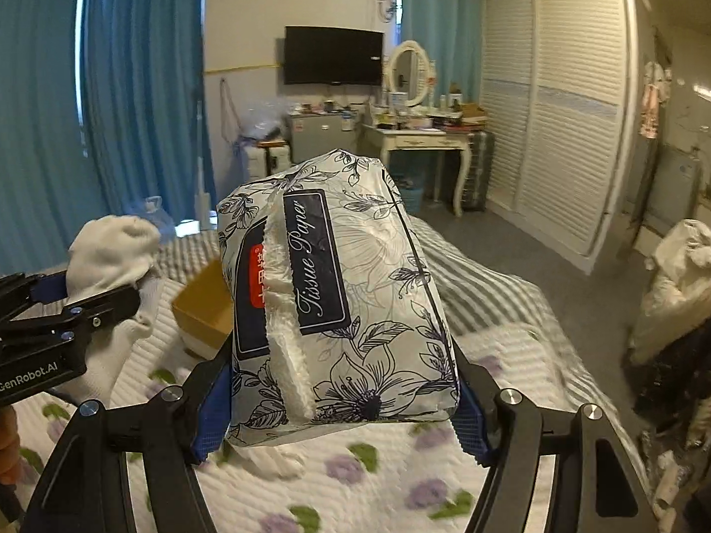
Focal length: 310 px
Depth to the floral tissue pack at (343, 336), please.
Approx. 8.4cm.
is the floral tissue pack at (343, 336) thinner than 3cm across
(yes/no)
No.
